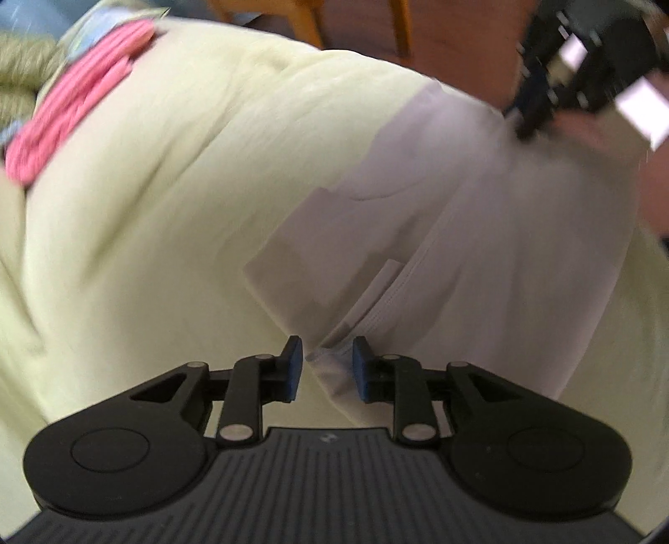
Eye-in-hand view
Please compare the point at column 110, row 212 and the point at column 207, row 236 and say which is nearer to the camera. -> point at column 207, row 236
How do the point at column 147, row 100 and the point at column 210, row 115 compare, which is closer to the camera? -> point at column 210, row 115
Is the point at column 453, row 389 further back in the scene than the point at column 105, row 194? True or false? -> False
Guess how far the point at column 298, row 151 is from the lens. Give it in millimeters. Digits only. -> 230
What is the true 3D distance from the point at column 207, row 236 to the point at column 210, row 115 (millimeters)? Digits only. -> 156
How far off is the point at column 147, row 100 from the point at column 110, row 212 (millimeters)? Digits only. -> 182
